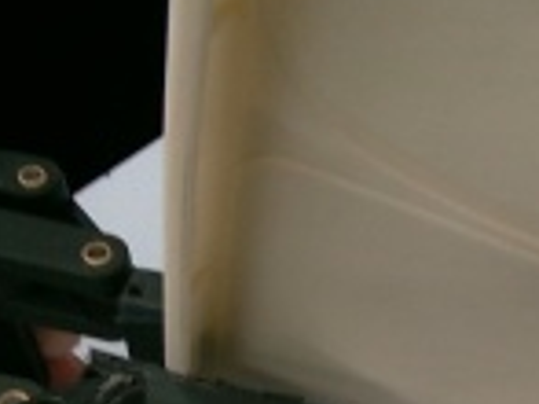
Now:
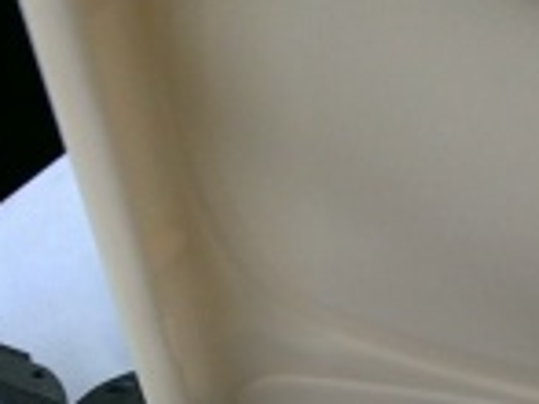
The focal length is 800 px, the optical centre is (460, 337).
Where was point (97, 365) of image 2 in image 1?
hidden
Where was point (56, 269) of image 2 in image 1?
hidden
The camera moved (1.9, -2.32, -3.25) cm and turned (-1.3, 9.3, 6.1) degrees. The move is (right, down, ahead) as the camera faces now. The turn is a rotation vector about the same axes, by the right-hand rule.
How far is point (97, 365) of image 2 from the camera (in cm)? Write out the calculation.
Same point in image 1: hidden, so can't triangulate
Depth by eye ≈ 32.5 cm
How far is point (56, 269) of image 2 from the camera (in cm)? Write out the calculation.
Same point in image 1: hidden, so can't triangulate
Depth by eye ≈ 36.6 cm
